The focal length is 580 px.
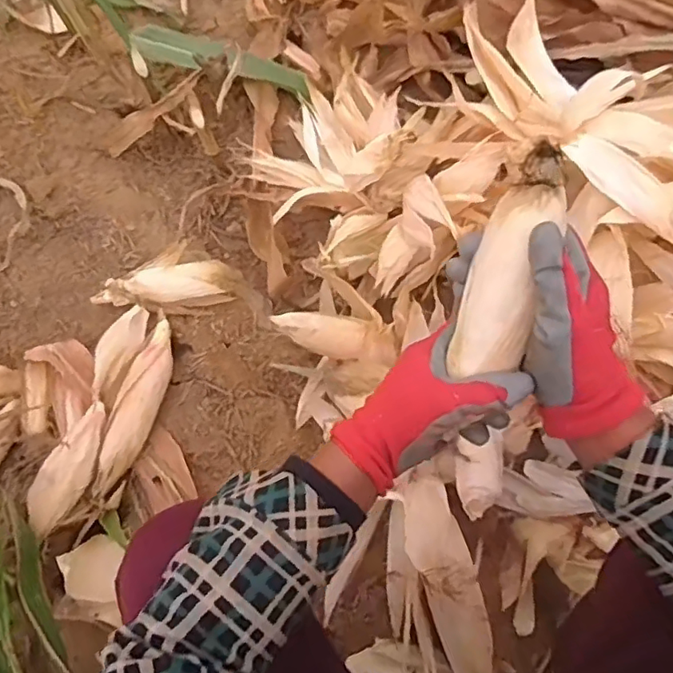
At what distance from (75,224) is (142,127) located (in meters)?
0.22

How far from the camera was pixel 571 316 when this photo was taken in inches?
13.66

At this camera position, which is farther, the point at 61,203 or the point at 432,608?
the point at 61,203

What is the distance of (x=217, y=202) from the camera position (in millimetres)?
1095

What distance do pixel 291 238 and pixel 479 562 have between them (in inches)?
24.88

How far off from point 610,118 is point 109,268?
833 millimetres

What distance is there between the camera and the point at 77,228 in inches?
41.25

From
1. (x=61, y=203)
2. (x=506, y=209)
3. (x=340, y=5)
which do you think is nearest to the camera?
(x=506, y=209)

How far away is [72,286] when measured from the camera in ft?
3.33

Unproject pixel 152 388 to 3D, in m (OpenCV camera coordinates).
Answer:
(-0.282, 0.080, 0.882)

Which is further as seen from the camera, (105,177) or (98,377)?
(105,177)

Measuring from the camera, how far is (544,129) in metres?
0.85

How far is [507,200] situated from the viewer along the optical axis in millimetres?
363

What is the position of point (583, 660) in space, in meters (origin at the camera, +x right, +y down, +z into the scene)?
(0.229, 0.300, 0.533)

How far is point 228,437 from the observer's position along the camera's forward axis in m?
0.89

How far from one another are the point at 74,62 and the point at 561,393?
130.8cm

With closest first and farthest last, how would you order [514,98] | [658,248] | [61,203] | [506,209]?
[506,209], [658,248], [514,98], [61,203]

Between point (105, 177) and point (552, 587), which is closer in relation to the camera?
point (552, 587)

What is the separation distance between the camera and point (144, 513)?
2.901 feet

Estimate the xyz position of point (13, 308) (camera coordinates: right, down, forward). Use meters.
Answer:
(-0.576, -0.049, 1.026)

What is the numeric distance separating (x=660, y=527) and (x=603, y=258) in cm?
46.5

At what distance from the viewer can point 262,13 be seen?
116.6cm

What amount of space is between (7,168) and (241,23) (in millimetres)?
578
